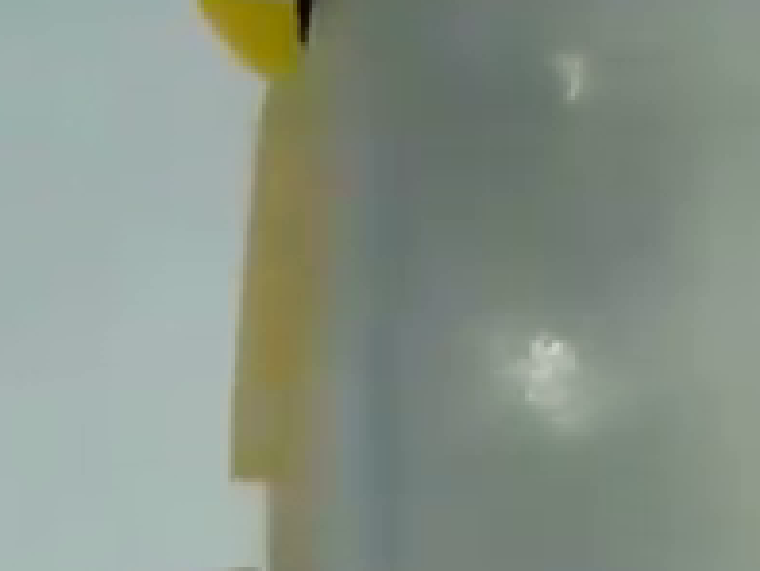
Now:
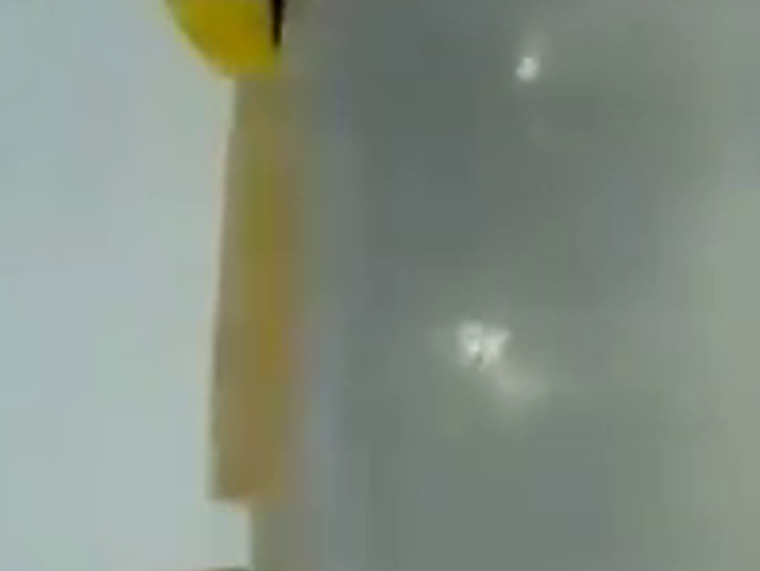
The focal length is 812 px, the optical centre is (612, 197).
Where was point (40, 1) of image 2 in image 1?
out of view
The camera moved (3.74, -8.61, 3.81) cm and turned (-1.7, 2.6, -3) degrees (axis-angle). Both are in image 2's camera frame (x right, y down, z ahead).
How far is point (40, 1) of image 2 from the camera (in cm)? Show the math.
Match in image 1: out of view, so can't triangulate
Depth ≈ 18.8 cm
